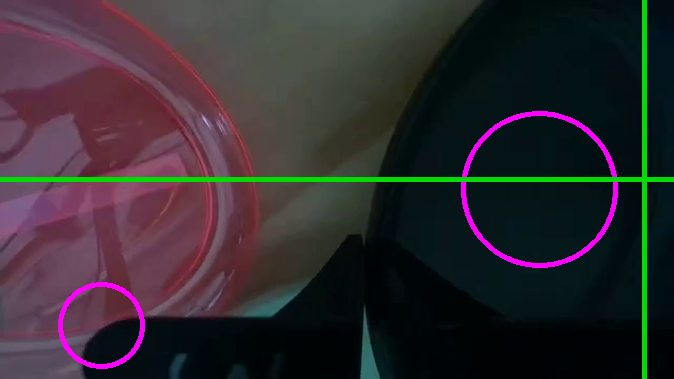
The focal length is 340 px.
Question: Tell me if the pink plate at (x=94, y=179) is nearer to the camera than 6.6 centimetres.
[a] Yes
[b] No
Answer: [b]

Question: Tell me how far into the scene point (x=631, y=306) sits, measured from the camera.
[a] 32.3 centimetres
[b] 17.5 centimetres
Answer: [b]

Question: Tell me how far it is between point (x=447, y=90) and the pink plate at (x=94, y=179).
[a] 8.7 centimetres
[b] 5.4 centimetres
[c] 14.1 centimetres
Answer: [c]

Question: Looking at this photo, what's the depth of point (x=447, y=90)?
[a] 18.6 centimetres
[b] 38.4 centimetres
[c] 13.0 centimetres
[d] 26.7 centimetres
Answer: [c]

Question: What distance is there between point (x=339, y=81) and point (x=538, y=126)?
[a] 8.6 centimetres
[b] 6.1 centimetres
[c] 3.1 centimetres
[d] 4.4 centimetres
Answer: [a]

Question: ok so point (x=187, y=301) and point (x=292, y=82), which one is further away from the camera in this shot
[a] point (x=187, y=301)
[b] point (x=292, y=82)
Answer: [a]

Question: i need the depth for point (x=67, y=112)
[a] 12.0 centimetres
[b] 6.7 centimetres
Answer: [a]

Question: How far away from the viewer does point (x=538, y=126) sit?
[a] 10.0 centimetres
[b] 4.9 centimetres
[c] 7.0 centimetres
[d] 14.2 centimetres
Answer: [d]

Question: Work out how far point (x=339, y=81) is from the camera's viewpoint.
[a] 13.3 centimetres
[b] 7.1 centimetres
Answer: [a]

